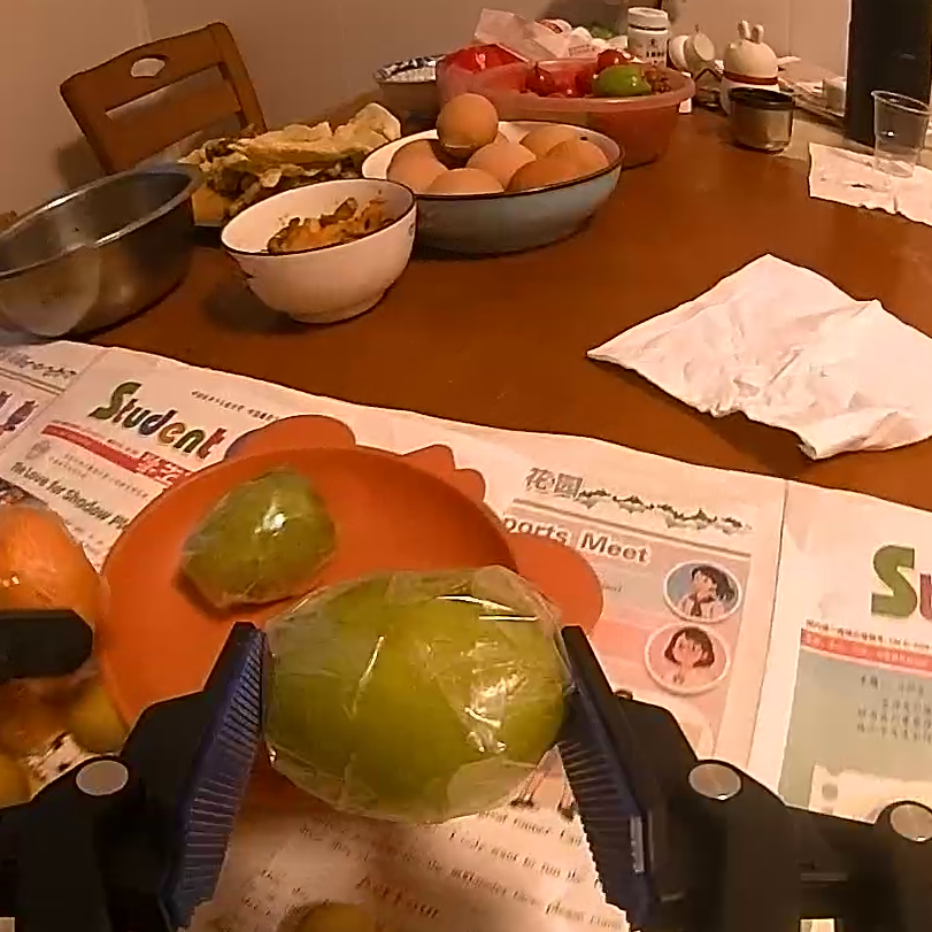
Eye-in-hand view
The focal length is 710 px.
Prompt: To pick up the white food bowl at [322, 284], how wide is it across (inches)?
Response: About 4 in

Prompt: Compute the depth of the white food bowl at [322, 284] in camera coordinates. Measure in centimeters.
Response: About 36 cm

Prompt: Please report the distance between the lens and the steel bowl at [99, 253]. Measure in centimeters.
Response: About 39 cm

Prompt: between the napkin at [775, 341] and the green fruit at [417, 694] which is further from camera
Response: The napkin

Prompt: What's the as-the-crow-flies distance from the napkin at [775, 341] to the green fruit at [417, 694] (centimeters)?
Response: About 32 cm

